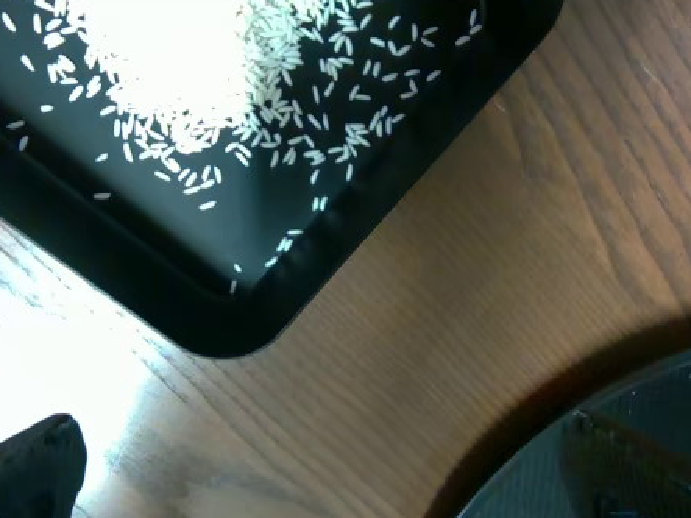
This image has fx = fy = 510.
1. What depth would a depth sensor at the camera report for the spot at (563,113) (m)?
0.224 meters.
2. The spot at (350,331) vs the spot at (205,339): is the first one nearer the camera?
Nope.
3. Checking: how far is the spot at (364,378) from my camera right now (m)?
0.237 meters.
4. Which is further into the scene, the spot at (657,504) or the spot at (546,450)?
The spot at (546,450).
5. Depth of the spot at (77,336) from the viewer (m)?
0.207 meters.
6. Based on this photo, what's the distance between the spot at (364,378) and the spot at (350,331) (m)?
0.025 meters.
